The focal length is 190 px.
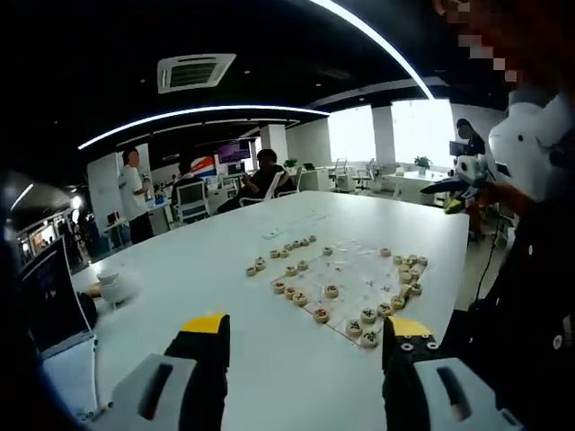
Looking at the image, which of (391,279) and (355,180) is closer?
(391,279)

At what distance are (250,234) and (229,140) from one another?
20.706ft

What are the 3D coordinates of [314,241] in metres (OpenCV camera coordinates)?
(0.042, 0.032, 0.587)

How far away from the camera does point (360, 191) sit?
4.401 meters

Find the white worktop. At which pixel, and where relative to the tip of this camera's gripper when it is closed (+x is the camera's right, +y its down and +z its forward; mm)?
(225,269), offset (-203, 52, 349)

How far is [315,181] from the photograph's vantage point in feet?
13.282

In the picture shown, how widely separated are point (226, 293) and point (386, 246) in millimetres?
439

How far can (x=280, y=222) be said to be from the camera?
0.808m

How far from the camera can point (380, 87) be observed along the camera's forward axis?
113.25 inches

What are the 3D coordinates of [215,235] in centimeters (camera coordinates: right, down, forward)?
(-36.2, 1.7, 73.7)

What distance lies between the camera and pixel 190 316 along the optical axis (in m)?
0.305

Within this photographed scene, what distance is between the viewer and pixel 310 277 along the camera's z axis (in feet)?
1.361

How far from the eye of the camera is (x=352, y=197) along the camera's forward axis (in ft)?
3.735

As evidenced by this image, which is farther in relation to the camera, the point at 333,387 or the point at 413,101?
the point at 413,101

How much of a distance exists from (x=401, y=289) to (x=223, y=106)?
4.377 metres

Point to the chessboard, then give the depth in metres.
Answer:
(354,278), 0.388 metres

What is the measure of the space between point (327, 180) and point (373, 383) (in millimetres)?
4399

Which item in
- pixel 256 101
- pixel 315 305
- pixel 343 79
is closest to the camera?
pixel 315 305

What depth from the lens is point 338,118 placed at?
15.339 feet
